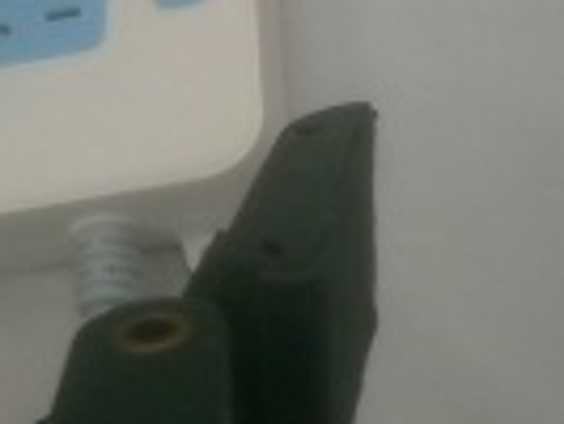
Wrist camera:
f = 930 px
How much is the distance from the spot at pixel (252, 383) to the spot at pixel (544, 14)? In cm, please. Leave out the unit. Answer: 15.8
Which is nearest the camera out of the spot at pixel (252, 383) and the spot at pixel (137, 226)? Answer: spot at pixel (252, 383)
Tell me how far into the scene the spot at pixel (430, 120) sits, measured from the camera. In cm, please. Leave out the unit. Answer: 20.3
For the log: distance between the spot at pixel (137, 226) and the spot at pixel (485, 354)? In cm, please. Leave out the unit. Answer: 7.2
